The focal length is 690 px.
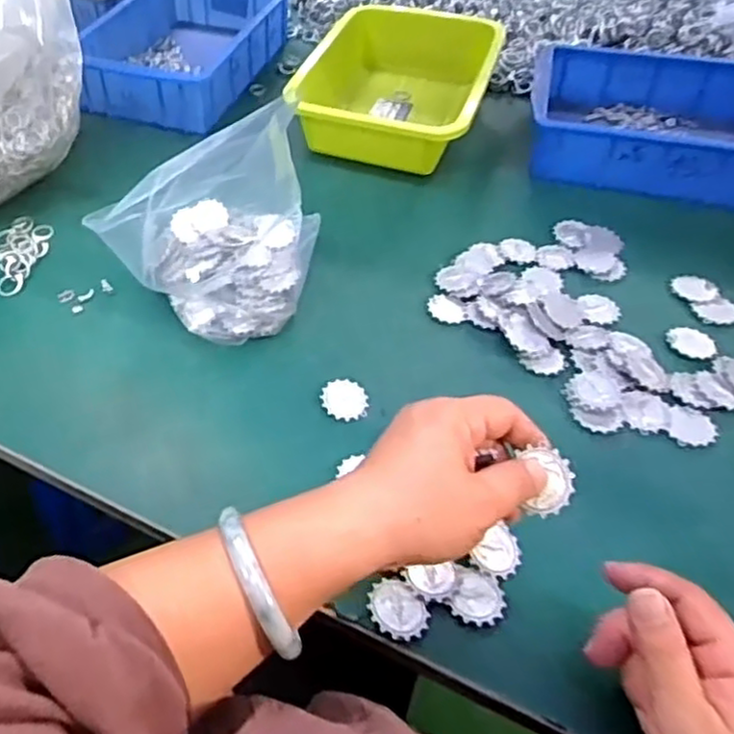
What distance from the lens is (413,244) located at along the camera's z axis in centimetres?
66.2

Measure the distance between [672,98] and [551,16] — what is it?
213mm

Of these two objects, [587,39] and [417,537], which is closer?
[417,537]

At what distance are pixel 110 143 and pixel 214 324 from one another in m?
0.319

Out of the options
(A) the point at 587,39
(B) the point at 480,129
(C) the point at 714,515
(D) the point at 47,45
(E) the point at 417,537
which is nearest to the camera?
(E) the point at 417,537

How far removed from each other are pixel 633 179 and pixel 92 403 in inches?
21.60

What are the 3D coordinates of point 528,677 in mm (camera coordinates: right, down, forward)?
(80, 161, 450)

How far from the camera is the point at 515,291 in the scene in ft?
2.020

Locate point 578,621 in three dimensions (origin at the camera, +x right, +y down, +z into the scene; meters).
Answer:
(0.112, 0.136, 0.469)

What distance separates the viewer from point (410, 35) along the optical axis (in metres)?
0.843

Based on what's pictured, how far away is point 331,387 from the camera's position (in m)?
0.546

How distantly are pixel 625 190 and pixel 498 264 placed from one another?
177 mm

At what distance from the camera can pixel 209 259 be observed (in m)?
0.559

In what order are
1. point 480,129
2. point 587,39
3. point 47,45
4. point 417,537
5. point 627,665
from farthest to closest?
point 587,39, point 480,129, point 47,45, point 627,665, point 417,537

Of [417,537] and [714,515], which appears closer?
[417,537]

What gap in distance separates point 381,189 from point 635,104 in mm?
312

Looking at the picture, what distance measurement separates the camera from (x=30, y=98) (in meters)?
0.579

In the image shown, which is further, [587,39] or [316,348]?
[587,39]

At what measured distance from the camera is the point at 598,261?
2.145ft

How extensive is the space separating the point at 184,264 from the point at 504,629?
337 millimetres

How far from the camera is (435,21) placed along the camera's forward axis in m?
0.819

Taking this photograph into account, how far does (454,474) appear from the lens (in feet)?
1.136

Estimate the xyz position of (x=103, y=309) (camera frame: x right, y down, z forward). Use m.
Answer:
(-0.233, -0.052, 0.575)
